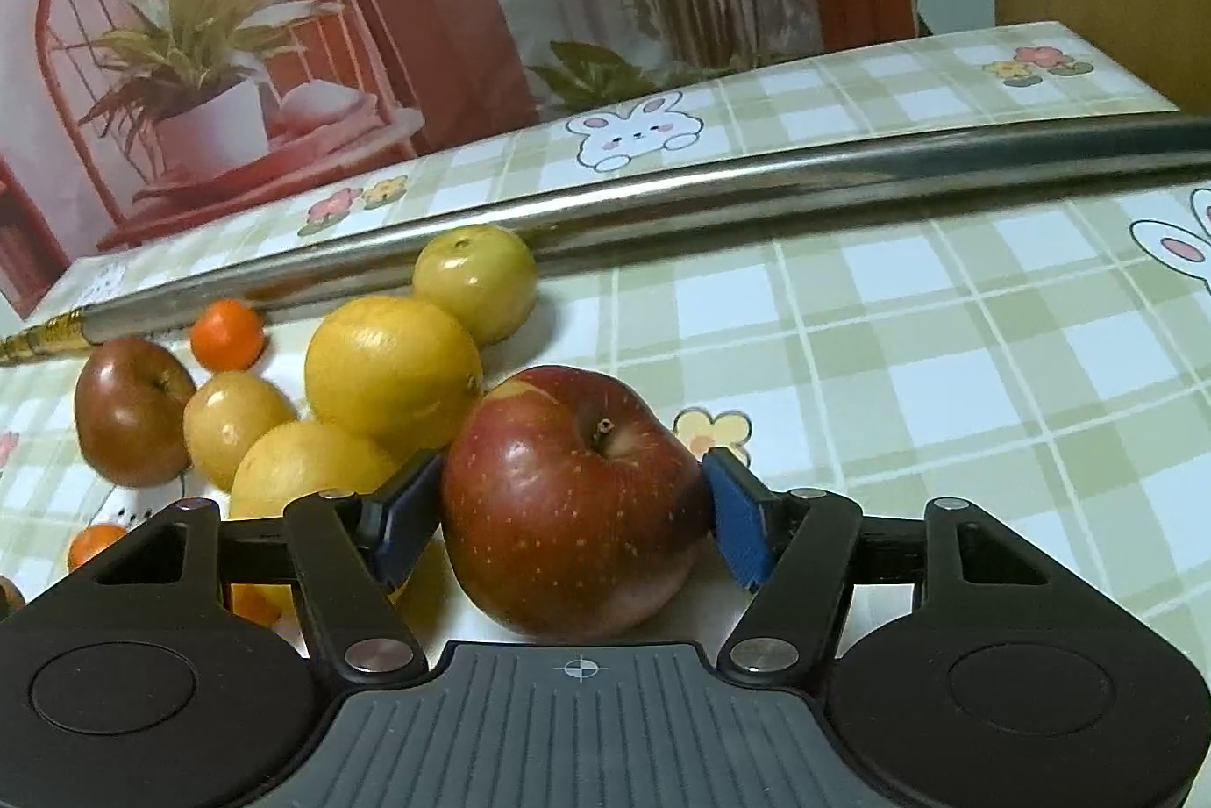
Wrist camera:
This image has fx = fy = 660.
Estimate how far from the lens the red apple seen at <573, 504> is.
Somewhere near 4.5 inches.
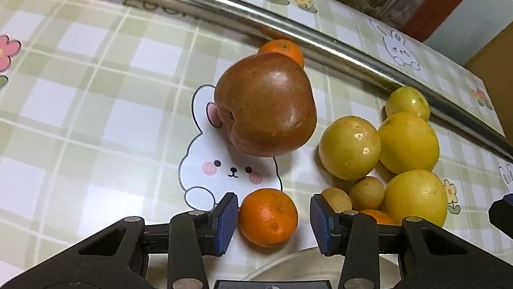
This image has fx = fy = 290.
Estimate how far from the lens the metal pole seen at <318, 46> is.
Somewhere near 10.4 inches.
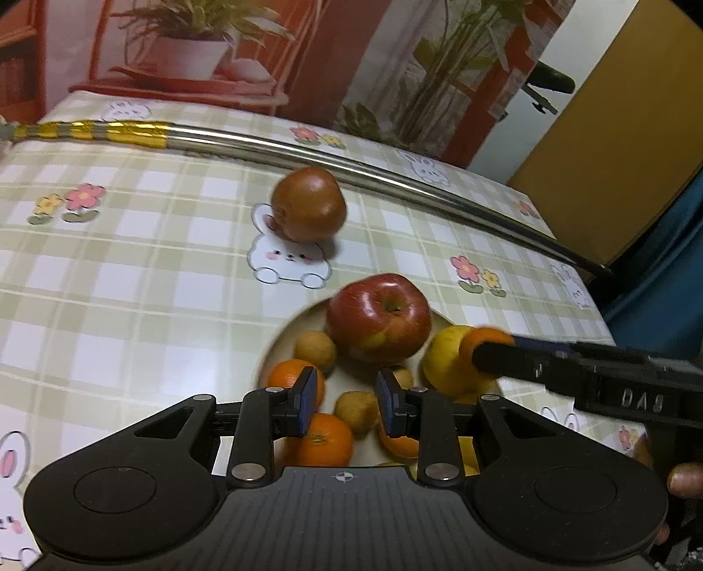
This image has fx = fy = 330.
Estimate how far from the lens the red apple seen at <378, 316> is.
Somewhere near 7.8 inches.
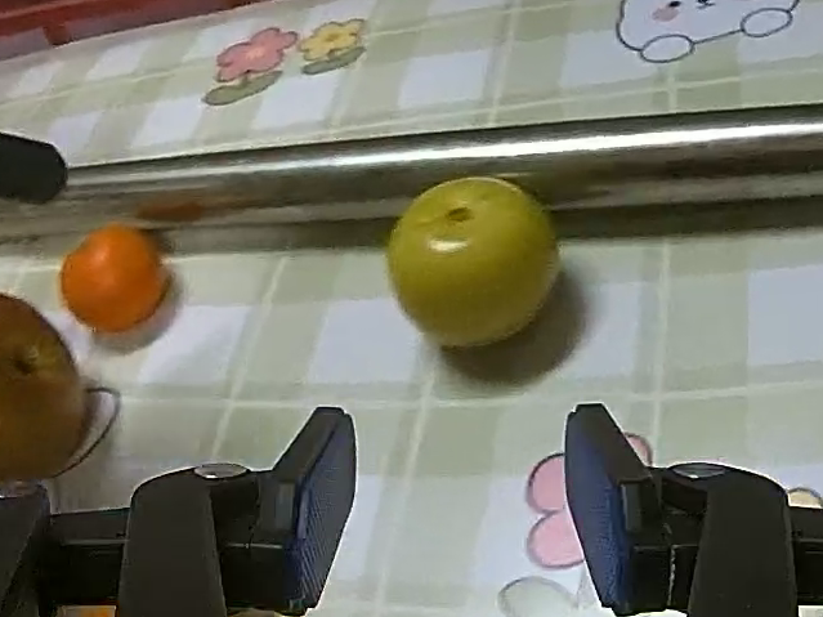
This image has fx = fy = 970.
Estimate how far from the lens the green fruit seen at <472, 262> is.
Somewhere near 9.9 inches.
